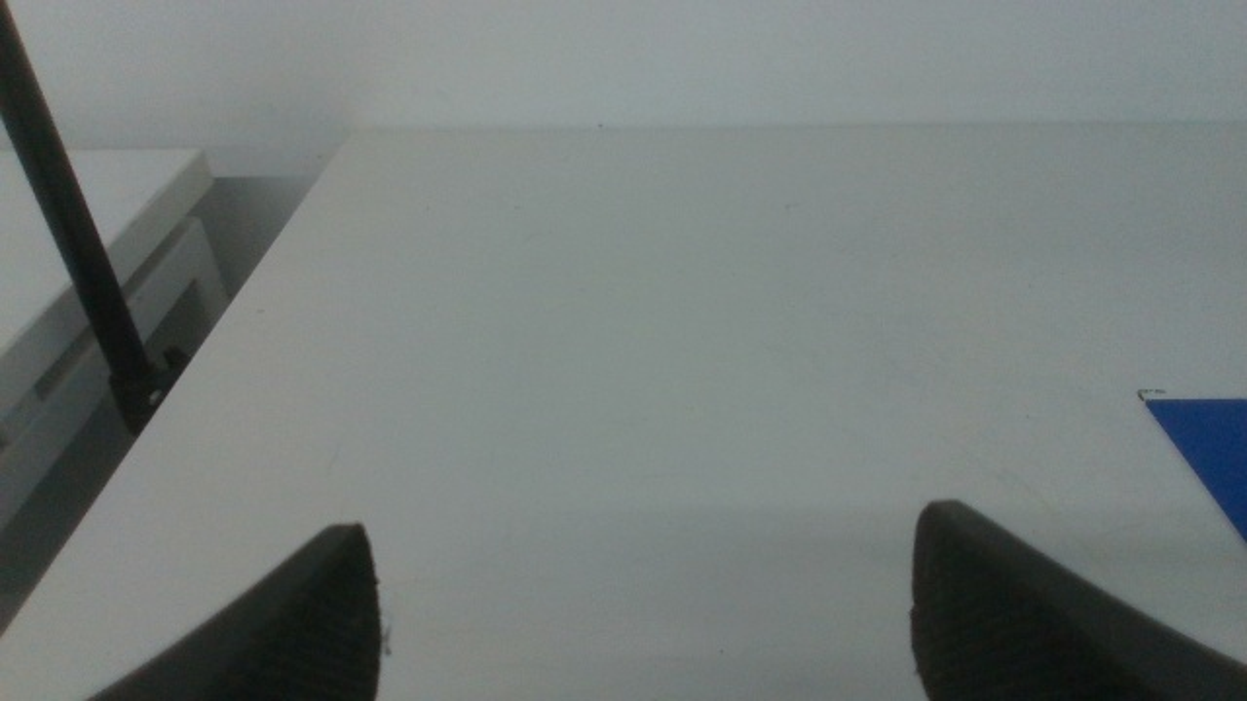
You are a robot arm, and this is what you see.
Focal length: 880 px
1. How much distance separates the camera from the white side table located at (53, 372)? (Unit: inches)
Approx. 17.1 inches
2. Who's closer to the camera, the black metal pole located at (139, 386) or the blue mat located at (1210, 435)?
The blue mat
